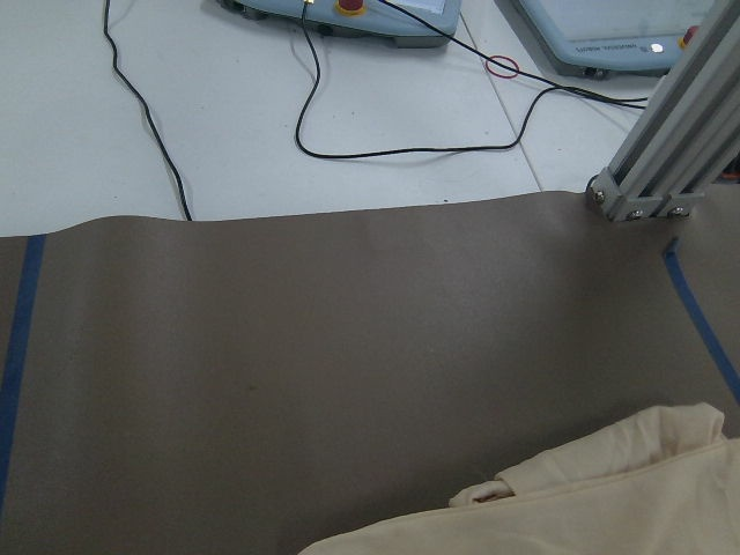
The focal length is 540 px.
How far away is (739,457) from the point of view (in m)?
0.291

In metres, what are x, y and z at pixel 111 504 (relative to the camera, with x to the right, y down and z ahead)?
(-0.120, 0.104, 0.248)

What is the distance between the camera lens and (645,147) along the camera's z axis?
0.334 m

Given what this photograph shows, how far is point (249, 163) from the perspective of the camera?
1.695 ft

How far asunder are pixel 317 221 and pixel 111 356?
0.145 metres

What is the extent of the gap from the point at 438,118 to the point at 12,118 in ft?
1.397

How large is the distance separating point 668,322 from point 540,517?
0.158 metres

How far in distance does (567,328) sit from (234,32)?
0.519 meters

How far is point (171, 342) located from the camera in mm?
295

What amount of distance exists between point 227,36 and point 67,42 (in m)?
0.171

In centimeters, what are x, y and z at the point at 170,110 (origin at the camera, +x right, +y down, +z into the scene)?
(-20.3, -17.3, 54.5)

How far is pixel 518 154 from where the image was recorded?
0.564m

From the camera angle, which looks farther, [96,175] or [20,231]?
[96,175]

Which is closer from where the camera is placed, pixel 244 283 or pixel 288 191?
pixel 244 283

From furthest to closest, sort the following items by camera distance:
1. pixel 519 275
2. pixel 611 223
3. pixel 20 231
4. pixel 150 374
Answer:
pixel 20 231
pixel 611 223
pixel 519 275
pixel 150 374

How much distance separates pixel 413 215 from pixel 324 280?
0.262 feet

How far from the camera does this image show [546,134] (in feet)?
1.921

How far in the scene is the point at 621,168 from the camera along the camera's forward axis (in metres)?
0.354

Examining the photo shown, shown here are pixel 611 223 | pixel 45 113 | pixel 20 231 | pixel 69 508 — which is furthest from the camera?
pixel 45 113

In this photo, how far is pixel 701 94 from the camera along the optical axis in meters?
0.288

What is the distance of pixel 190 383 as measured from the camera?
11.15 inches

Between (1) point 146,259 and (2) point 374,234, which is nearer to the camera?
(1) point 146,259

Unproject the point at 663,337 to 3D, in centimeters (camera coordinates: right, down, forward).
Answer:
(17.9, 3.5, 32.9)
